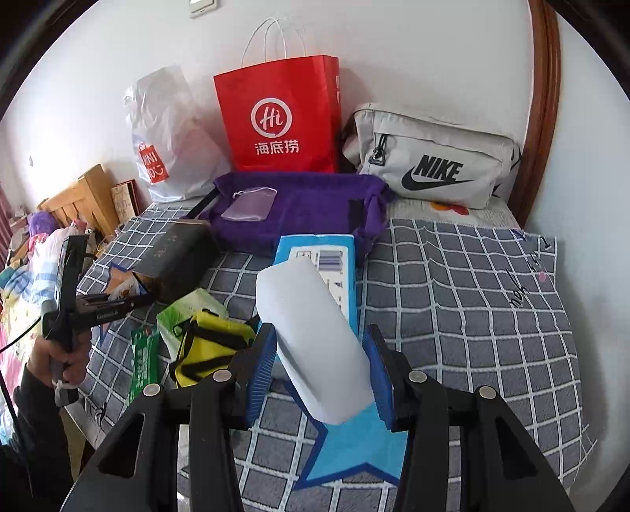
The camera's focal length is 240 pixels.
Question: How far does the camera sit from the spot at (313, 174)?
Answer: About 0.457 m.

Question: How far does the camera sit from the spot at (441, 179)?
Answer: About 0.388 m.

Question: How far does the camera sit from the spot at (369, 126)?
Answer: About 0.391 m.

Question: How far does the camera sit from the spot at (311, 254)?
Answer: About 0.262 m.

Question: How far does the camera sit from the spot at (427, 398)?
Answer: About 0.062 m.

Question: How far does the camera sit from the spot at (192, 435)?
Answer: About 0.046 m.

